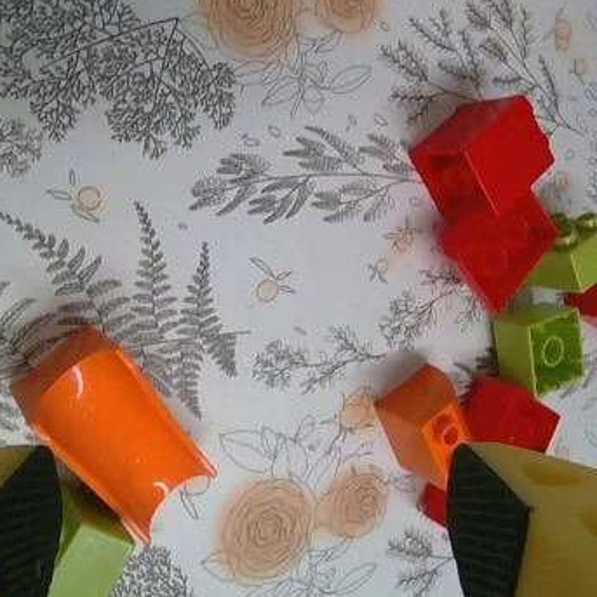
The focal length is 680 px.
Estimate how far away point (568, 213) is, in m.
0.319
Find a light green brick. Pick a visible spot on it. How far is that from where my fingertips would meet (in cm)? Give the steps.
Where the fingertips would meet: pixel (253, 475), depth ≈ 9.4 cm
Light green brick: pixel (589, 248), depth ≈ 27.9 cm
Ahead = object depth - fingertip depth = 27.9 - 9.4 = 18.5 cm
Right of the fingertips ≈ 14.2 cm
Down from the fingertips ≈ -2.6 cm
Straight-line distance = √(ahead² + right² + down²) = √(18.5² + 14.2² + (-2.6)²) = 23.5 cm
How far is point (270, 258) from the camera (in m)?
0.249
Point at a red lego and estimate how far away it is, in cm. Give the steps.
Pixel: (488, 152)
Opposite edges: (429, 189), (538, 128)
Apparent size = √((538 - 429)² + (189 - 128)²) = 125 px
True size ≈ 4.7 cm
Distance from the camera = focal length · true size / apparent size = 680 · 4.7 / 125 = 25.6 cm
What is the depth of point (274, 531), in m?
0.255
